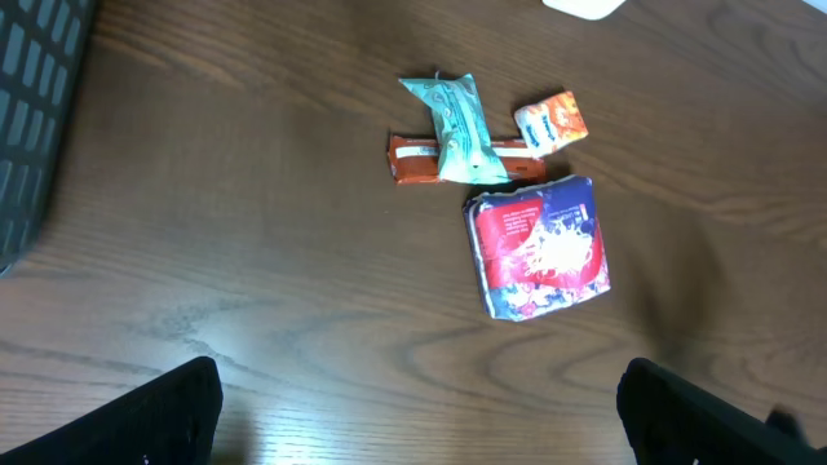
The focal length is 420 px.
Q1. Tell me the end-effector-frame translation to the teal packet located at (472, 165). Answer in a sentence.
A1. The TCP reaches the teal packet located at (472, 165) after a tool-frame translation of 5.0 cm right, 4.0 cm down and 29.7 cm forward.

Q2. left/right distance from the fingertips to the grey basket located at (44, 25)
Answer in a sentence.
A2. For the fingers to line up with the grey basket located at (44, 25), the hand should shift 22.9 cm left.

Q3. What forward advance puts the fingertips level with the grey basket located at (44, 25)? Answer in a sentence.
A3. Depth-wise, along the approach, the grey basket located at (44, 25) lies in front of the fingers by 21.6 cm.

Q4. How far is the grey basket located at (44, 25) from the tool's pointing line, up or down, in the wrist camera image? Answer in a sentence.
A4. In the gripper's frame, the grey basket located at (44, 25) sits relative to its pointing line, up or down, at 7.4 cm up.

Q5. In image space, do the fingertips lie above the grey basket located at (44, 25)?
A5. No.

